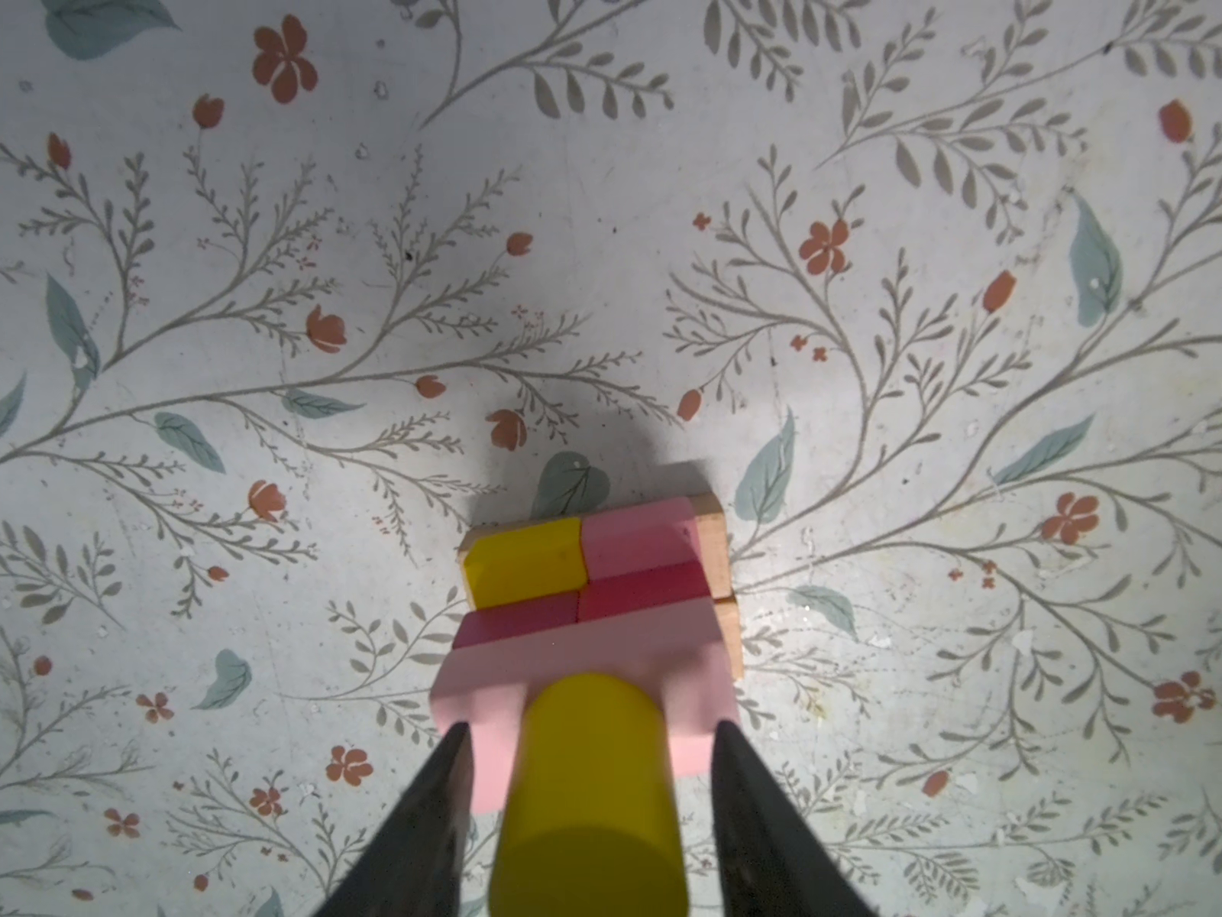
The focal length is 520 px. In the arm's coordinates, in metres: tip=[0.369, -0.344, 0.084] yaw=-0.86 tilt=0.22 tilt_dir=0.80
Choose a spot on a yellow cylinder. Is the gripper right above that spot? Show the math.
Yellow cylinder: pixel (592, 832)
Spot straight below the gripper: (586, 757)
Offset right in the image: about 0.002 m
Offset up in the image: about 0.008 m (as if seen from straight overhead; perspective puts the point's pixel below the landing spot)
Image right, in the arm's axes = (cos(yaw), sin(yaw)) = (cos(-0.86), sin(-0.86)) = (0.652, -0.758)
Image up, in the arm's axes = (-sin(yaw), cos(yaw)) = (0.758, 0.652)
Move = offset right * image right + offset up * image up = 0.002 * (0.652, -0.758) + 0.008 * (0.758, 0.652) = (0.007, 0.004) m
Goal = tip + move = (0.369, -0.344) + (0.007, 0.004) = (0.376, -0.340) m
Distance to move = sqrt(0.007^2 + 0.004^2) = 0.008 m
Lined up (within 0.02 m)? 0.008 < 0.02, so yes
